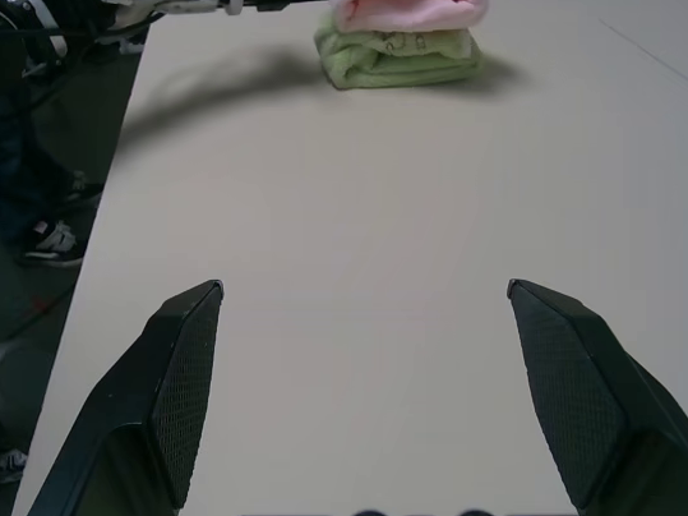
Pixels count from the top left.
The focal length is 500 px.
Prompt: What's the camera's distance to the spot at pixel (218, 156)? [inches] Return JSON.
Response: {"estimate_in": 16.1}

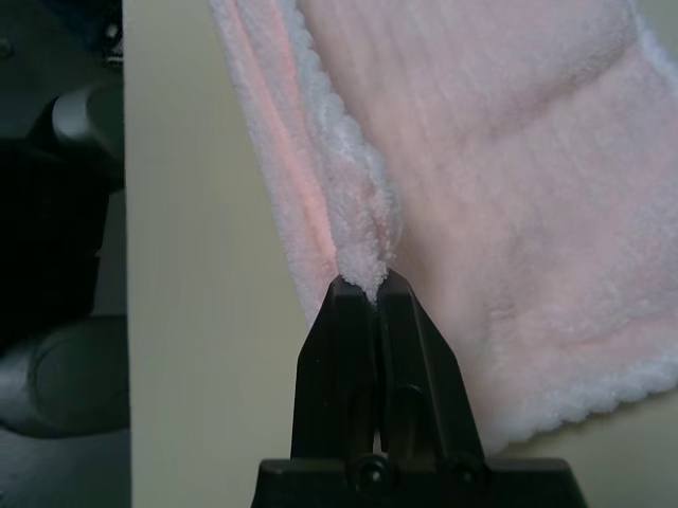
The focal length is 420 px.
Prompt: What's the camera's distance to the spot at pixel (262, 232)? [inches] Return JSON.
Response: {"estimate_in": 8.3}

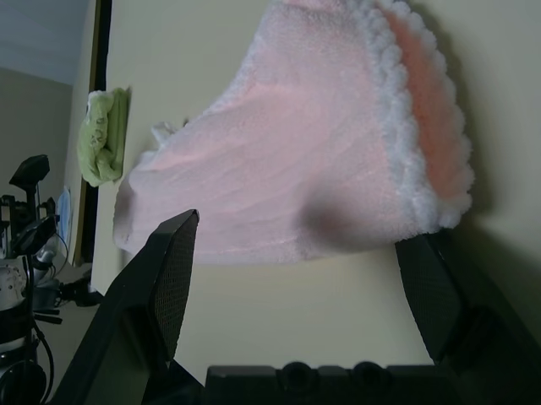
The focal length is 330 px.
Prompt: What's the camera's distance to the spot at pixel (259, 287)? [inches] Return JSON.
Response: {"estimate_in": 9.2}

